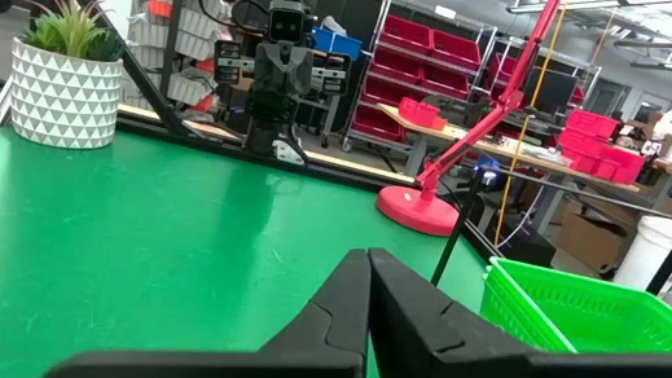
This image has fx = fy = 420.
distance from the surface at 402,210 to the surface at 535,127? In cm, please. Digits only. 324.8
What is the distance between the camera and the surface at 402,210? In cm, please. Digits only. 66.4
does the surface at 119,185 exceed 60 centimeters in distance from the camera
Yes or no? No.
Tell me which of the surface at 487,146 and the surface at 101,210 sits nearer to the lens. surface at 101,210
